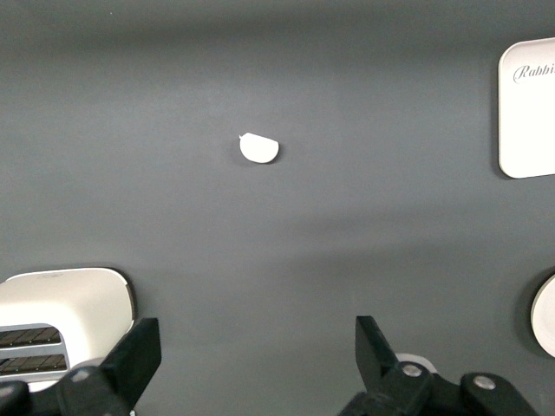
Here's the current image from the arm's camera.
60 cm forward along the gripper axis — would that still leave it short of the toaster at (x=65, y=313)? No
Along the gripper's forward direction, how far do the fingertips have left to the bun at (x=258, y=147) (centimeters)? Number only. 39.0
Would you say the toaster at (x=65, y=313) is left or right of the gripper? left
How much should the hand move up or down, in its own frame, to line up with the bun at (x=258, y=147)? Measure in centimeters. 13.1 up
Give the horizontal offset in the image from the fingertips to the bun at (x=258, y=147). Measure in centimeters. 2.5 left
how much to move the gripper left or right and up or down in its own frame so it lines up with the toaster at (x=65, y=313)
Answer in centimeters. 27.9 left / 9.9 down
